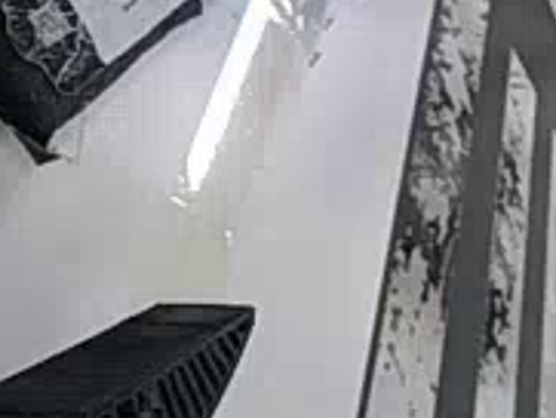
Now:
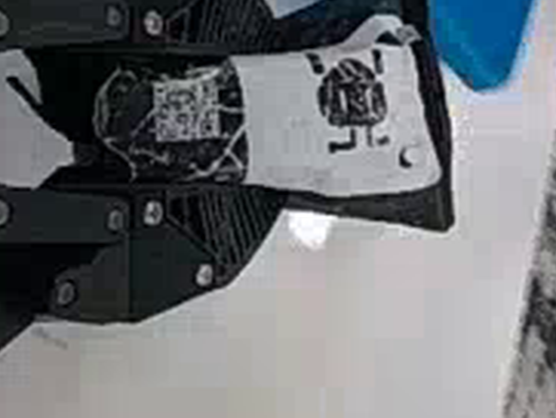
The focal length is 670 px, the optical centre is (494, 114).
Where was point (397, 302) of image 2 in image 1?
[297, 157]
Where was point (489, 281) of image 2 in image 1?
[370, 151]
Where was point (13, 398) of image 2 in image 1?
[39, 182]
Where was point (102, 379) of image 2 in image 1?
[93, 180]
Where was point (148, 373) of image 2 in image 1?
[123, 181]
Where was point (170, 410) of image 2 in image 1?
[139, 208]
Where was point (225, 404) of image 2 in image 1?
[177, 210]
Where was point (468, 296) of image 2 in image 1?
[353, 160]
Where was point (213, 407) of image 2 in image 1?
[168, 211]
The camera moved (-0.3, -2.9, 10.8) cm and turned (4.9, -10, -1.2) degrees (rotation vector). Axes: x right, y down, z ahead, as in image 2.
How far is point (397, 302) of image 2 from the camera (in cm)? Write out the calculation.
Match in image 1: (297, 157)
Lens distortion: small
Without the rotation = (297, 157) rotated by (-4.9, 10, 1.2) degrees = (417, 210)
Shift in y = 210 - 302 = -92 px
Pixels from centre = 210 - 114 = 96 px
Depth = (focal length * move down - pixels from centre * move ahead) / shift = (670 * (-2.9) - 96 * 10.8) / (-92) = (-1943 - 1036.8) / (-92) = -2979.8 / (-92) = 32.4 cm
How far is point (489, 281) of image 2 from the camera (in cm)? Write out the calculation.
Match in image 1: (370, 151)
Lens distortion: small
Without the rotation = (370, 151) rotated by (-4.9, 10, 1.2) degrees = (487, 207)
Shift in y = 207 - 281 = -74 px
Pixels from centre = 207 - 114 = 93 px
Depth = (focal length * move down - pixels from centre * move ahead) / shift = (670 * (-2.9) - 93 * 10.8) / (-74) = (-1943 - 1004.4) / (-74) = -2947.4 / (-74) = 39.8 cm
